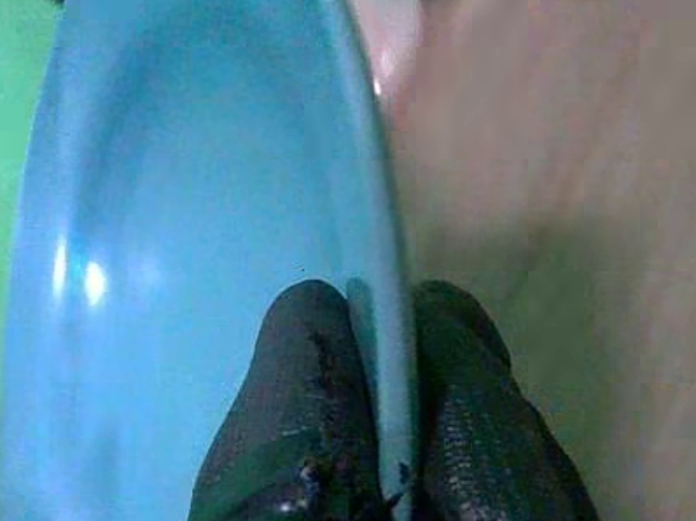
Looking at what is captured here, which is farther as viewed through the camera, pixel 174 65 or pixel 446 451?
pixel 174 65

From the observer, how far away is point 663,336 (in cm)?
18.9

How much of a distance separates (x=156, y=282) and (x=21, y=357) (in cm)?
7.0

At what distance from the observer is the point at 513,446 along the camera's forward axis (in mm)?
67

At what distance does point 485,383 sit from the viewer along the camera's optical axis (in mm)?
72

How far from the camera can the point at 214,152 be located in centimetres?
14.9

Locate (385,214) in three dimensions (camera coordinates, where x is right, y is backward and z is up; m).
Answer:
(0.004, -0.071, 0.005)

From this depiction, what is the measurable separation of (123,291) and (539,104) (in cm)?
16.1

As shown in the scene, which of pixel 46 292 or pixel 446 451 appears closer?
pixel 446 451

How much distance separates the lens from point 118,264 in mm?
208

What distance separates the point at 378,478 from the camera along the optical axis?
6.7cm

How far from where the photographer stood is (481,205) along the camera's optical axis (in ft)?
0.87

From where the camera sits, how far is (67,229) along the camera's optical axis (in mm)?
218

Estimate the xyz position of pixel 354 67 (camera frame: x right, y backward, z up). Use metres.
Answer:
(0.001, -0.075, 0.020)

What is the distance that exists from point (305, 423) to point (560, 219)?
0.602 feet

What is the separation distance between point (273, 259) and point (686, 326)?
115 millimetres

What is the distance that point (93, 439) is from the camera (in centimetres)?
21.2

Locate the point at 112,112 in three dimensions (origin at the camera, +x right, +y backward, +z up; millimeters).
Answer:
(-65, -192, 41)

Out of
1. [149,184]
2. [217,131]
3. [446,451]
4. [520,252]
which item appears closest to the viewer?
[446,451]

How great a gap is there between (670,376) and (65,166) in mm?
178

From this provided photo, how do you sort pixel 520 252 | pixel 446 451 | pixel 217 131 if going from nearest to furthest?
pixel 446 451 < pixel 217 131 < pixel 520 252

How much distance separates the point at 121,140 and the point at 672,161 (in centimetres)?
15.5
